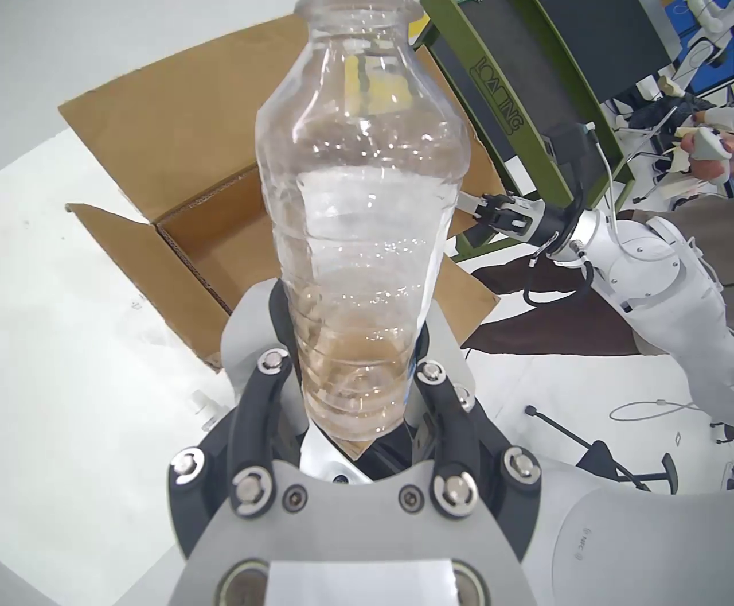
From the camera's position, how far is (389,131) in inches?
2.51

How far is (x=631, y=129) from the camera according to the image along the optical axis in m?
2.367

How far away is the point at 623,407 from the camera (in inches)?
73.40

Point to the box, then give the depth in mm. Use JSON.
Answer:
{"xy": [173, 132], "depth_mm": 264}

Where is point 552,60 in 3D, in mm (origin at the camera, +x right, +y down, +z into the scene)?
(501, -631, 644)

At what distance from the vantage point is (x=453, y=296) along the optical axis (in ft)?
1.324

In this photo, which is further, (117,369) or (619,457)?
(619,457)

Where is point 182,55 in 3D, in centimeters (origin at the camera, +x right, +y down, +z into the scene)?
(-16.6, -23.6, 23.9)

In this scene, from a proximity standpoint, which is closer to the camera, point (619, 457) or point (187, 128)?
point (187, 128)

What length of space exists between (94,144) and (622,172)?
3.695ft

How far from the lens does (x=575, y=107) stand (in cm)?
69.8

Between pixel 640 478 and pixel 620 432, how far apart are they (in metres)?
0.799

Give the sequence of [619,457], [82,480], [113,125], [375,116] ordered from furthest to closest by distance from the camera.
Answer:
[619,457]
[82,480]
[113,125]
[375,116]

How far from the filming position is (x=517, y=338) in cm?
90.4

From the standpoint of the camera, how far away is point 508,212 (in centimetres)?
34.1

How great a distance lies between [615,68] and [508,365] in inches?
54.87

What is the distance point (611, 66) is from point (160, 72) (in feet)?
4.534

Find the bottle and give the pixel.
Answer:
[361,230]

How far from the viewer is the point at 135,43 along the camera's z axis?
932mm
